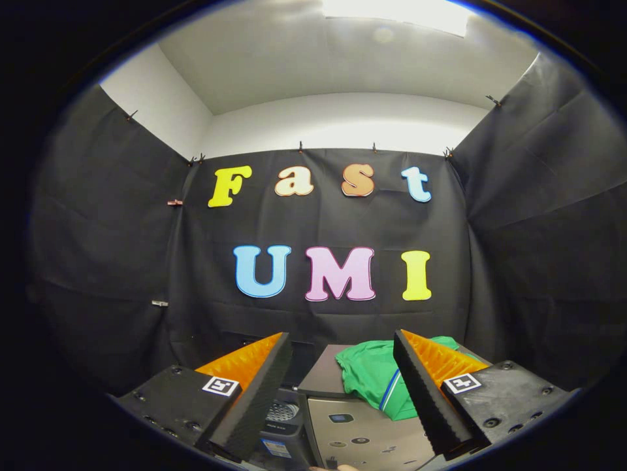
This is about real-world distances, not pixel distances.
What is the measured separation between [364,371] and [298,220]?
3.064 feet

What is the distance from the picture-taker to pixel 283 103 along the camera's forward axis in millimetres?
1814

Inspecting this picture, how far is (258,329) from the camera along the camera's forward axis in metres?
0.968

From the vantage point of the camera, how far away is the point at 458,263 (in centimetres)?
97.6

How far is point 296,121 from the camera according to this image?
1.654 m

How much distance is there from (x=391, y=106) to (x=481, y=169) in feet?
3.977

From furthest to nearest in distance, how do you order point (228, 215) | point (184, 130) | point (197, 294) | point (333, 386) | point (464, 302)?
point (184, 130) > point (228, 215) > point (197, 294) > point (464, 302) > point (333, 386)

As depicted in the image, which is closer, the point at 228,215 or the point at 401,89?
the point at 228,215

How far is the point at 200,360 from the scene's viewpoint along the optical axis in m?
0.909

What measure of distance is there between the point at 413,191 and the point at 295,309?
1022 millimetres

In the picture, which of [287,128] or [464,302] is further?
[287,128]

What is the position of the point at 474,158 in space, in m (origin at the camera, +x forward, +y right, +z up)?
(0.998, 0.999, 0.589)

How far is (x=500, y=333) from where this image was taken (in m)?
0.601

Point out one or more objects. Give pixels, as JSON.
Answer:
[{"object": "washer", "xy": [351, 432]}]

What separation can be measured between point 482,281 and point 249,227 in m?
1.309

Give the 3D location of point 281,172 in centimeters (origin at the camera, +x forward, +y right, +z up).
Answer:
(128.5, -20.7, 45.2)

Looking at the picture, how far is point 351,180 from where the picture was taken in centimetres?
123.1

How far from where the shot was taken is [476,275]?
34.69 inches
